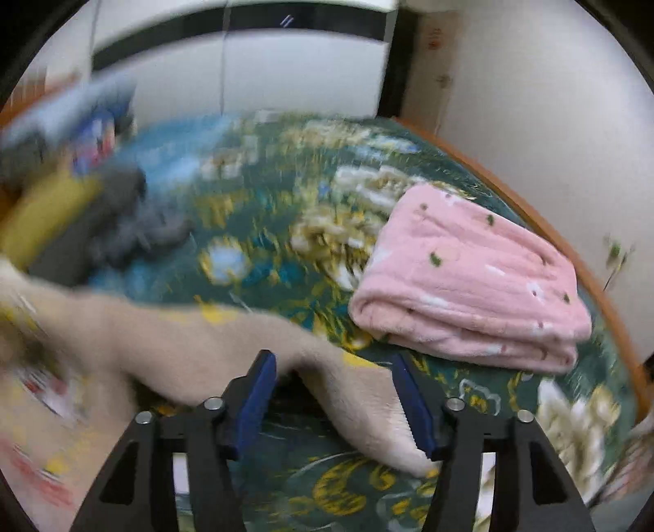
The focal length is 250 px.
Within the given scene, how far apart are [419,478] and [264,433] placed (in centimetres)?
13.5

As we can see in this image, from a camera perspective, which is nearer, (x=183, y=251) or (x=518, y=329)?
(x=518, y=329)

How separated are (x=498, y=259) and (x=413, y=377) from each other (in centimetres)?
23.8

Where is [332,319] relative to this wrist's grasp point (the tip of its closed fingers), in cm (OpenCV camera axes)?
(0.1, -0.4, 13.0)

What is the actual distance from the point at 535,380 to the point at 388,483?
0.218 metres

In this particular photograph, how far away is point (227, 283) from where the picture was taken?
28.1 centimetres

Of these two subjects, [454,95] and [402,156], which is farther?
[454,95]

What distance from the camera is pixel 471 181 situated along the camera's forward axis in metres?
0.633

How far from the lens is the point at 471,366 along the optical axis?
0.232 metres

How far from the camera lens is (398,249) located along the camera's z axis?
252 millimetres

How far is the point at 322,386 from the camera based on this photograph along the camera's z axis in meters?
0.163

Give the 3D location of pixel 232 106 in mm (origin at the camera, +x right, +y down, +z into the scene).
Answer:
(-645, -1191, 1232)

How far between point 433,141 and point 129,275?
121.0 centimetres

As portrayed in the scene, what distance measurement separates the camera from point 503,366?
0.733 feet

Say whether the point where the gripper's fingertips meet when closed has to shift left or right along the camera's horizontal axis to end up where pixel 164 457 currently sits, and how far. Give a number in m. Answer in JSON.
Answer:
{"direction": "left", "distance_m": 0.055}

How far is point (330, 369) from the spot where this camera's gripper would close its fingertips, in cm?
3.4

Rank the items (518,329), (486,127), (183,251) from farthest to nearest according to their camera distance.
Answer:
(486,127), (183,251), (518,329)

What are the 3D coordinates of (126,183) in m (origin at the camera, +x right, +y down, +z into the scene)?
(-0.372, -0.190, 0.312)

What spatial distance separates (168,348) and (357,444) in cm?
15.8

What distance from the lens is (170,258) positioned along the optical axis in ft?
0.995

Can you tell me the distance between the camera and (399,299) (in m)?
0.222

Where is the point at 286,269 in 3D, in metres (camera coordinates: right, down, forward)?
(-0.055, -0.023, 0.304)

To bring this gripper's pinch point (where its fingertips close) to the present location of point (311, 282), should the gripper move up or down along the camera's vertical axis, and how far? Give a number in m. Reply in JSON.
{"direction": "up", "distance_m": 0.044}

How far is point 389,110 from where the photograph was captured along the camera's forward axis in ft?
9.401

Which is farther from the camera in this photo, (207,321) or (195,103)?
(195,103)

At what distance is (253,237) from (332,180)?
0.799ft

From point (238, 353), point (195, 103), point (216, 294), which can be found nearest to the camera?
point (238, 353)
